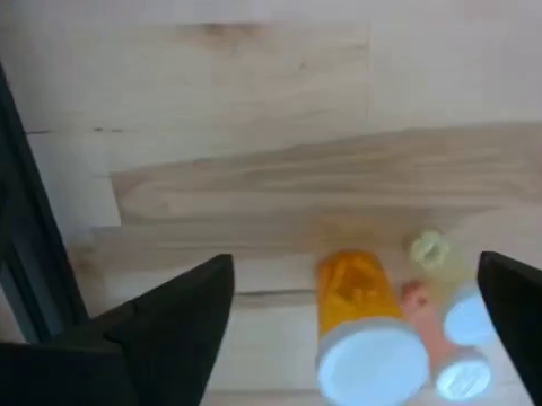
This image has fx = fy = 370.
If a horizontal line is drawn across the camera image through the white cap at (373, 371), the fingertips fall above it.
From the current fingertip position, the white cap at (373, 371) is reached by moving 0.9 cm to the right, 5.3 cm down and 1.5 cm forward.
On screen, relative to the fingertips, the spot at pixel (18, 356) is lower.
